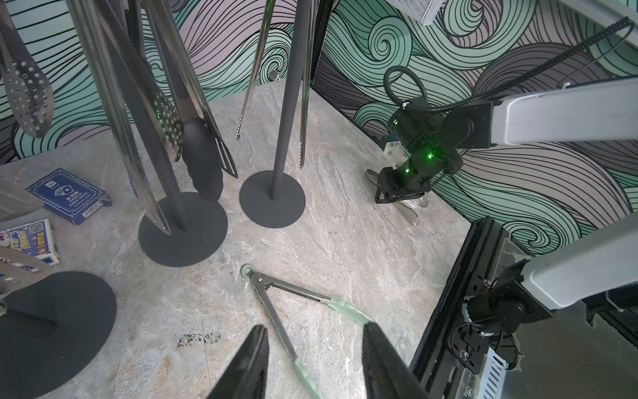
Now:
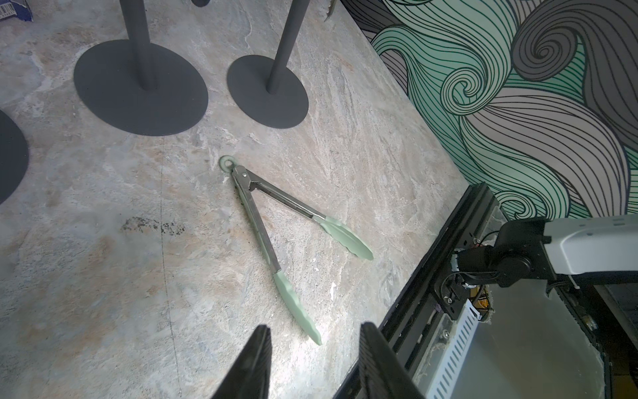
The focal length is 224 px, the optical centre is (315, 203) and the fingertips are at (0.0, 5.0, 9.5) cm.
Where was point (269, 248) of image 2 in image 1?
[286, 340]
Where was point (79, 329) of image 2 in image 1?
out of view
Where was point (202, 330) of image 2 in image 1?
out of view
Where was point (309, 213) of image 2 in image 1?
[317, 298]
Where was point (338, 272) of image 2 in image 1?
[350, 346]
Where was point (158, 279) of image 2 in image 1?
[205, 383]
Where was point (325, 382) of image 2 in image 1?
out of view
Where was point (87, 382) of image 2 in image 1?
out of view
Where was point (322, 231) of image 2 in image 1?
[331, 310]
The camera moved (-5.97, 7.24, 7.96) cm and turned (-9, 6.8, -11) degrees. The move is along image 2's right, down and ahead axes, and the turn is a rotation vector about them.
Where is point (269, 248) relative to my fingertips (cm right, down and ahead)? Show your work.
In image 1: (286, 340)
Lens distortion: small, but non-square pixels can throw off triangulation
Depth by eye ≈ 27.1 cm
Right of the camera ≈ -5.5 cm
Down from the camera ≈ 5.1 cm
From the fingertips = (right, down, depth) - fingertips = (-5.5, 5.1, 27.1) - (0.0, 5.0, 9.5) = (-5.5, 0.1, 17.6) cm
Would closing now pinch that exact spot? no
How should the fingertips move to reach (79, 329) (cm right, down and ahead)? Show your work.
In image 1: out of view, so can't triangulate
Depth by eye ≈ 19.6 cm
Right of the camera ≈ -20.7 cm
Down from the camera ≈ 10.3 cm
From the fingertips = (right, down, depth) - fingertips = (-20.7, 10.3, 19.6) - (0.0, 5.0, 9.5) = (-20.7, 5.3, 10.1) cm
Would closing now pinch that exact spot? no
